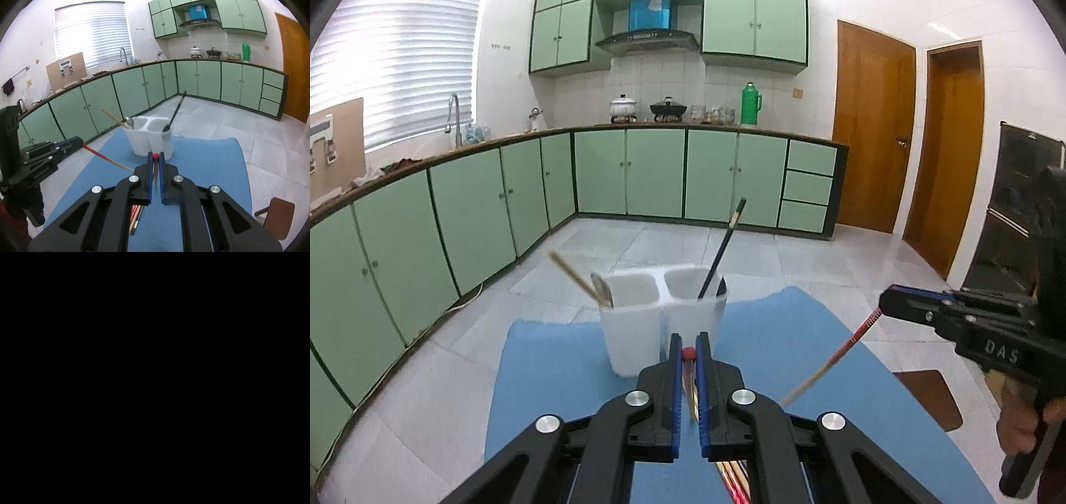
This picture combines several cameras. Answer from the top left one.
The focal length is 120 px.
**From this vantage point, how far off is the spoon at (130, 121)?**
38.9cm

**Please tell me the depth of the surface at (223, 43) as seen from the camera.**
159.0cm

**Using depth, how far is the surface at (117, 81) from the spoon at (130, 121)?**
127.7cm

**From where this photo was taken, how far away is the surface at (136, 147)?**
39.6cm

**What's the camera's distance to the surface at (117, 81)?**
144.3cm

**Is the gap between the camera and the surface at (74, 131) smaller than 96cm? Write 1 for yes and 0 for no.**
0

